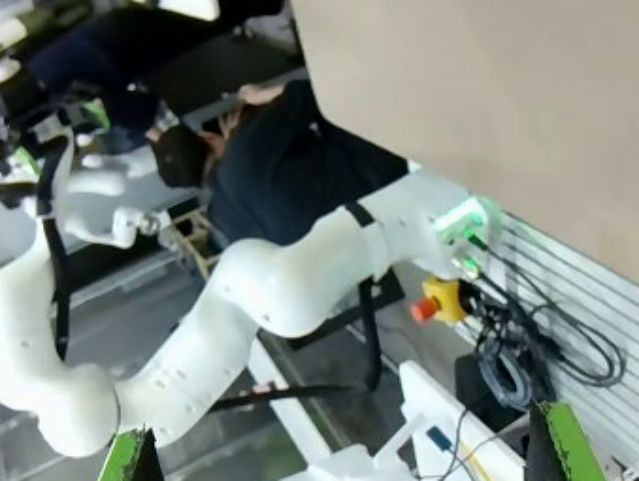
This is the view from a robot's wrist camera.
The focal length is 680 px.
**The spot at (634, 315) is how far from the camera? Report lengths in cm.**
Approx. 82.2 centimeters

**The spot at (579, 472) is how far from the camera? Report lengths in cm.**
Approx. 11.3 centimeters

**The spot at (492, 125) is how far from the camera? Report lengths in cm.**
Approx. 69.0 centimeters

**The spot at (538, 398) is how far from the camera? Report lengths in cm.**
Approx. 106.9 centimeters

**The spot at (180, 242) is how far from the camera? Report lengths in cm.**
Approx. 499.2 centimeters

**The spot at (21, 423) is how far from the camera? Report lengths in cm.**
Approx. 454.1 centimeters

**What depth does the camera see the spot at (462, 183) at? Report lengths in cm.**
Approx. 79.6 centimeters

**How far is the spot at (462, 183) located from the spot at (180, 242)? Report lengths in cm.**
Approx. 436.3 centimeters

